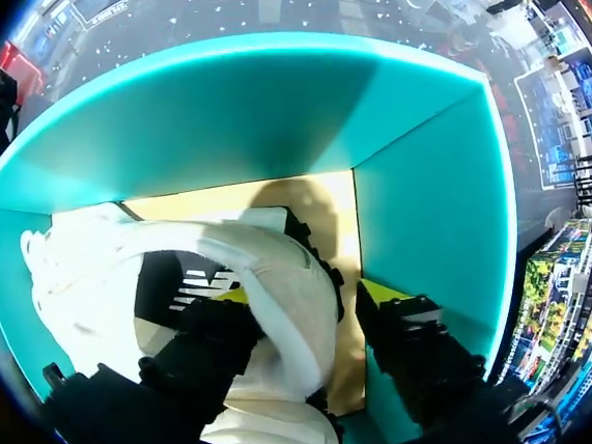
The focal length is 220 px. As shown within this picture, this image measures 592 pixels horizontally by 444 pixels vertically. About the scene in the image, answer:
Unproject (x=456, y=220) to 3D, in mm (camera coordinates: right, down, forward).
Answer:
(64, 1, 71)

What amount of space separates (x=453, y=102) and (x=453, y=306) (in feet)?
0.281

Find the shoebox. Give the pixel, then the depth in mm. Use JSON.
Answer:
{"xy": [421, 202], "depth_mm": 93}

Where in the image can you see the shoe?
[287,307]

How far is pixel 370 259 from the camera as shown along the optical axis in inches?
6.31

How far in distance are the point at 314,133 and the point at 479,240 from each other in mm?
79

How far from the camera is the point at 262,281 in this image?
0.240 ft

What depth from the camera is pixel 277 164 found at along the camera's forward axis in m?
0.127

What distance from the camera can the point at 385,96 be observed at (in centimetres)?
5.8

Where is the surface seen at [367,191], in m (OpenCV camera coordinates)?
(0.052, -0.022, 0.152)

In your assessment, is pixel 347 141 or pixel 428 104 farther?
pixel 347 141

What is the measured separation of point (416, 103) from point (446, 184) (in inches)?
1.40

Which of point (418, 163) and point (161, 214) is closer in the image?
point (418, 163)

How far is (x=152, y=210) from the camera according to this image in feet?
0.518

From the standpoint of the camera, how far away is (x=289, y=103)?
0.194ft

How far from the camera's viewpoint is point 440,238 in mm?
83

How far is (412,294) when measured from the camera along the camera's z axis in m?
0.108

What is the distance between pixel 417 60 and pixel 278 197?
14.0 cm

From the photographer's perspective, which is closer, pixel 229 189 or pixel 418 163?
pixel 418 163
